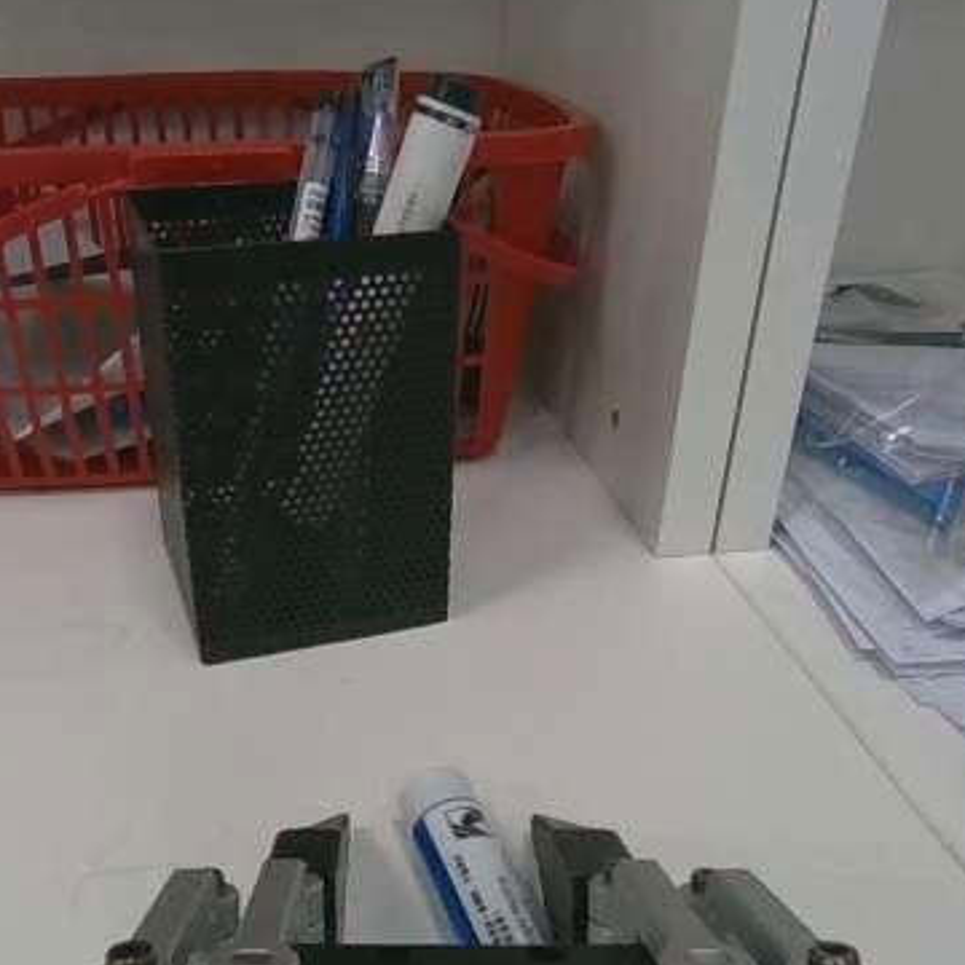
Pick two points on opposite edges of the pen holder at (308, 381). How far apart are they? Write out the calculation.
True size ~ 12.8 cm
Opposite edges: (288, 186), (336, 639)
Size in pixels = sqrt((336 - 288)**2 + (639 - 186)**2) = 456 px
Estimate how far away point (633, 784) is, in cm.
24.6
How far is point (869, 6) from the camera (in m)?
0.252
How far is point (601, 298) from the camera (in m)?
0.358
